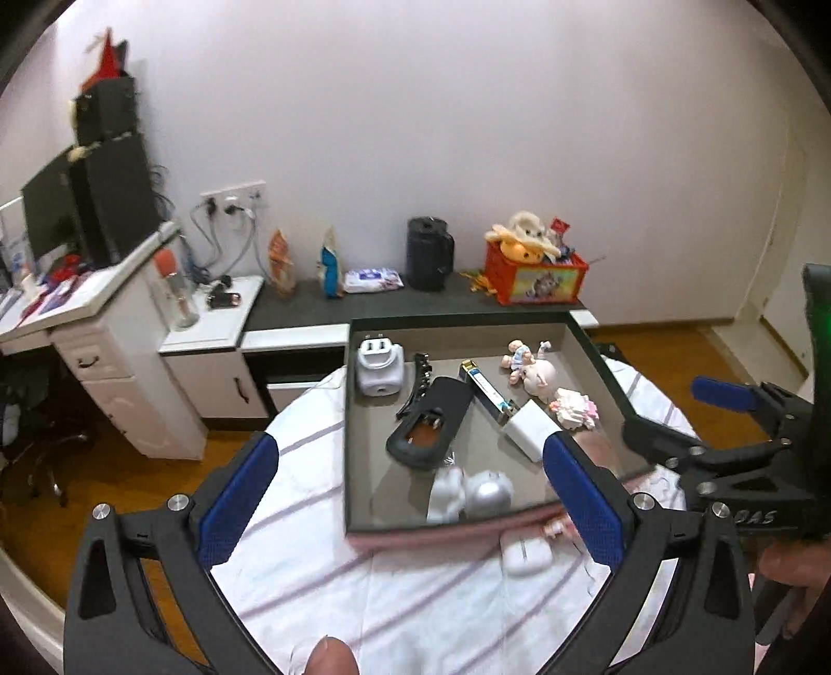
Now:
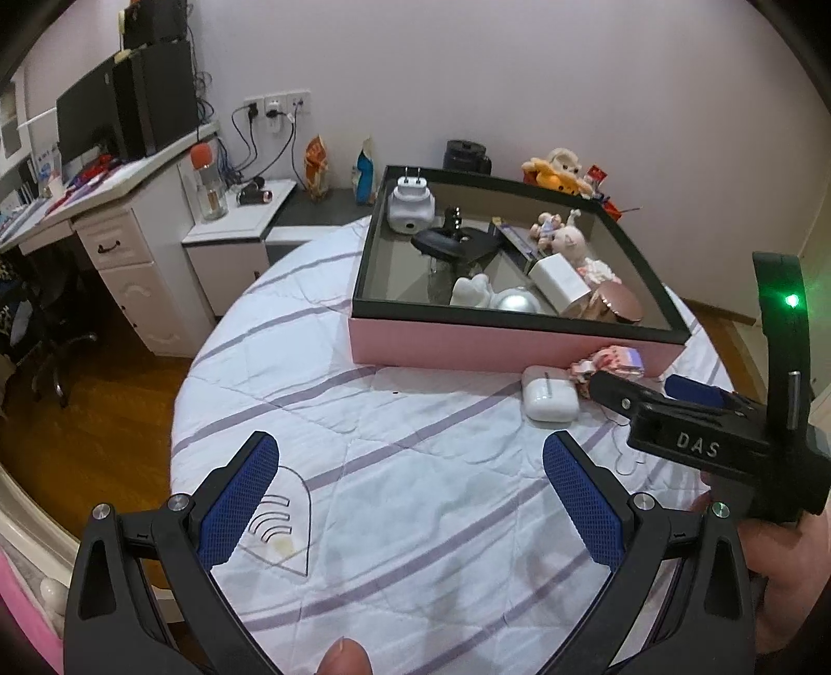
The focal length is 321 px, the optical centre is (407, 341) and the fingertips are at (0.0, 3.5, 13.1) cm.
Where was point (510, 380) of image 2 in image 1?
[491, 544]
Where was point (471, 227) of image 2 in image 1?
[442, 377]
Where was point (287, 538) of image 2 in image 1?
out of view
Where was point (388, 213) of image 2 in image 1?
[359, 380]
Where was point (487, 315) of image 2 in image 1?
[462, 523]
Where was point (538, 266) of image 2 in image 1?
[510, 422]
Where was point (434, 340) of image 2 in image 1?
[419, 536]
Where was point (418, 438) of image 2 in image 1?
[416, 607]
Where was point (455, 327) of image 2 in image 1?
[435, 532]
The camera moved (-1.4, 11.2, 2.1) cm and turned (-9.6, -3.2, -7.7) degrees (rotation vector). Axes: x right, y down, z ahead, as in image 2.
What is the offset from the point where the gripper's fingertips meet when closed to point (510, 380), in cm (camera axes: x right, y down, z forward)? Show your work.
Match in image 1: (491, 544)
Lens distortion: too large to triangulate
Depth by eye ≈ 22.7 cm
Right of the camera ≈ 7.6 cm
Down from the camera ≈ 2.9 cm
Offset = (right, down, depth) − fingertips = (7.6, 2.9, 22.7) − (0.0, 3.5, 13.1) = (7.6, -0.6, 9.6) cm
Between the fingers? no
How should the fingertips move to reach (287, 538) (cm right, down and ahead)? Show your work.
Match in image 1: out of view, so can't triangulate
Depth by eye ≈ 14.5 cm
Right of the camera ≈ -6.7 cm
Down from the camera ≈ 11.0 cm
Offset = (right, down, depth) − fingertips = (-6.7, 11.0, 14.5) − (0.0, 3.5, 13.1) = (-6.7, 7.5, 1.4) cm
Between the fingers? no
